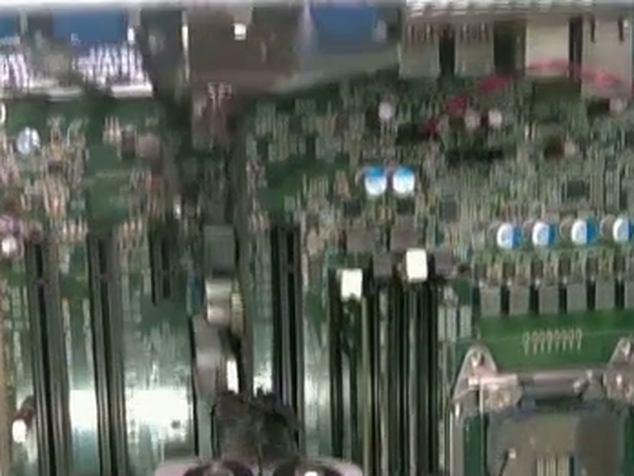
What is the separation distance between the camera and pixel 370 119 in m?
0.25

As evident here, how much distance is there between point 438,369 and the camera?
26.1 centimetres

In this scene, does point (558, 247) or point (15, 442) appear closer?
point (15, 442)

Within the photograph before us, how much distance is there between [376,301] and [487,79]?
0.272ft

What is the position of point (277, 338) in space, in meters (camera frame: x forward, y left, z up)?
(0.246, 0.014, -0.034)

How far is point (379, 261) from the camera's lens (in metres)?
0.24

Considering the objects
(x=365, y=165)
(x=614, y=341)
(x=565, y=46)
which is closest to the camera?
(x=565, y=46)

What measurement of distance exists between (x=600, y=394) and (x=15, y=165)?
22.0cm

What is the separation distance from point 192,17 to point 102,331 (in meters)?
0.14

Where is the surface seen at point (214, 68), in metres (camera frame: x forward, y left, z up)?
(0.130, 0.019, 0.031)

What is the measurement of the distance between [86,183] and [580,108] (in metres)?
0.17

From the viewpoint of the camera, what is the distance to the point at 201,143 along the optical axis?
236 mm

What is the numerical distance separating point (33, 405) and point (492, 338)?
0.16 meters

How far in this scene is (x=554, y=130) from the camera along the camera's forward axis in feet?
0.85

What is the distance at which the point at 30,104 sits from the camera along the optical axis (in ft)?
0.73

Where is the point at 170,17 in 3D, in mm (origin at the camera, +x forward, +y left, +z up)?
(124, 26, 39)

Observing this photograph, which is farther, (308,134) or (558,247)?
(558,247)

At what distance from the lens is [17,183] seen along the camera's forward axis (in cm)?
22.6

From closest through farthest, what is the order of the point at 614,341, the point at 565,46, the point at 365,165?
the point at 565,46
the point at 365,165
the point at 614,341

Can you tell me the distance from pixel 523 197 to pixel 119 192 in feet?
0.46

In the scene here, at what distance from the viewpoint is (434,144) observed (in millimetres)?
252

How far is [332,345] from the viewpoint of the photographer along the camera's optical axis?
254 mm
